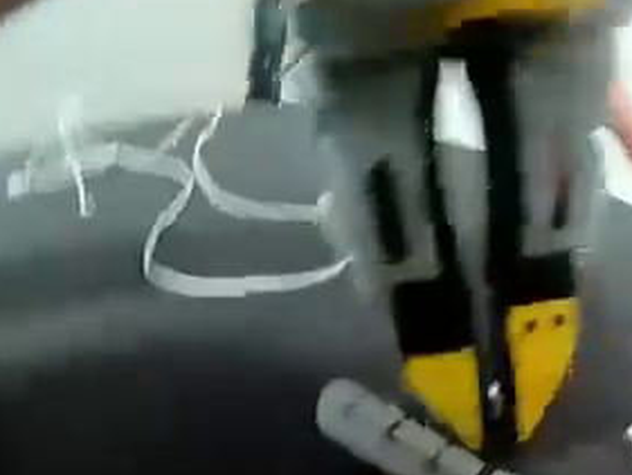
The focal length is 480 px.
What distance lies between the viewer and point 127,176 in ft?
1.511

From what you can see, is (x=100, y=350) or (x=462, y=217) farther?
(x=462, y=217)

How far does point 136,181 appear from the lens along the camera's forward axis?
44.7cm

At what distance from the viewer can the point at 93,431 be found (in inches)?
6.04

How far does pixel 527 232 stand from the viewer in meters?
0.120

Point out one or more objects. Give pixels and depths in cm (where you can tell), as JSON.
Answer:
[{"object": "white wire", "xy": [154, 242]}, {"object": "rack", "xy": [417, 442], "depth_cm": 13.3}]

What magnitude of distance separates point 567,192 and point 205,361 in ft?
0.498

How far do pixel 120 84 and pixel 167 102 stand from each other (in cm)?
10.7

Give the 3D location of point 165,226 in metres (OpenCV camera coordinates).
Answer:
(-0.110, -0.010, 0.332)

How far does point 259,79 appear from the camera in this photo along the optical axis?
94.9 centimetres

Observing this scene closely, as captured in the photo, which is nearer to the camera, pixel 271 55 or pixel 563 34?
pixel 563 34

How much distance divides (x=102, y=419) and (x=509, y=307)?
0.151 m

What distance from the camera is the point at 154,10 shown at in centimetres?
77.2

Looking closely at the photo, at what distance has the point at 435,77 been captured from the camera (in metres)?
0.115

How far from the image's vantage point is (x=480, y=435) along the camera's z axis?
13.5 cm

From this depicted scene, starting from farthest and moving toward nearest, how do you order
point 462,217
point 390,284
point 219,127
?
point 219,127 > point 462,217 > point 390,284

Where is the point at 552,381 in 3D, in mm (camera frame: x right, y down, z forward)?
(70, 44, 126)

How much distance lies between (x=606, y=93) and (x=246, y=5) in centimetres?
91.1
